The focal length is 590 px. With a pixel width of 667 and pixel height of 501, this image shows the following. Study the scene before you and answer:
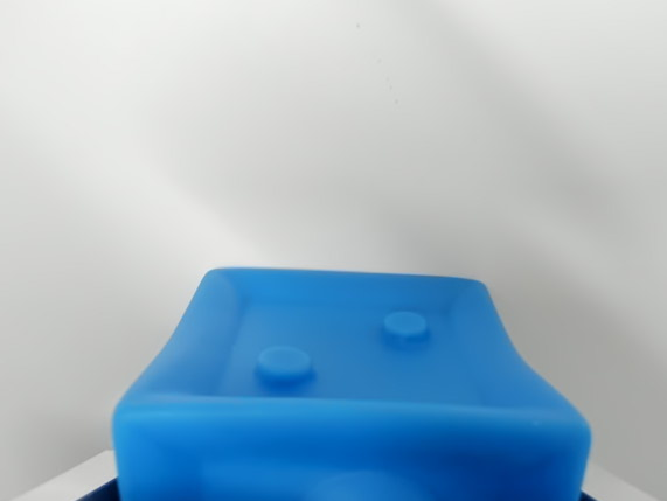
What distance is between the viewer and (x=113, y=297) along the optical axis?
0.382ft

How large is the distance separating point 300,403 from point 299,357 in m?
0.010

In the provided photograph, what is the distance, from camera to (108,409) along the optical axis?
0.405 ft

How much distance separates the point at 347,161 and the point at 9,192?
6.2 cm

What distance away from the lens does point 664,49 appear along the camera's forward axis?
0.101m

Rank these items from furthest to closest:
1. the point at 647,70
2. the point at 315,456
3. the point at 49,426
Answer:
the point at 49,426
the point at 647,70
the point at 315,456

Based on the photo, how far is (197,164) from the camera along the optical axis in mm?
109

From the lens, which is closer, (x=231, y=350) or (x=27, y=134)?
(x=231, y=350)

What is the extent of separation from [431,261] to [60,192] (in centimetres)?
7.0

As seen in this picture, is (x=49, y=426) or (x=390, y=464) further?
(x=49, y=426)

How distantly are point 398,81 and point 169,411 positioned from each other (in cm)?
6.7

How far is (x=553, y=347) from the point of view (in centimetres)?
11.7

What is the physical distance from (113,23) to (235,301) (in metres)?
0.051

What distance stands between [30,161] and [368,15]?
65 mm

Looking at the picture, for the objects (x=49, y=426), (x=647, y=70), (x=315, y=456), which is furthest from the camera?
(x=49, y=426)

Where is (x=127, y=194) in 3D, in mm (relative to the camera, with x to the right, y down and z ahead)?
(-38, -10, 111)

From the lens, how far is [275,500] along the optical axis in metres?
0.073

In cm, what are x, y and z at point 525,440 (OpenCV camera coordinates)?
(2.3, 2.3, 6.9)

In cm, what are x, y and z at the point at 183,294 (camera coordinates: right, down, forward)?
(-2.9, 0.9, 11.6)

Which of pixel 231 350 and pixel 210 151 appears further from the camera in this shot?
pixel 210 151

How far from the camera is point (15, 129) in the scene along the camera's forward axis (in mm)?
108

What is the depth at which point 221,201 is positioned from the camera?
0.364 feet

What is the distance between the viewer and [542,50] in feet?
0.335
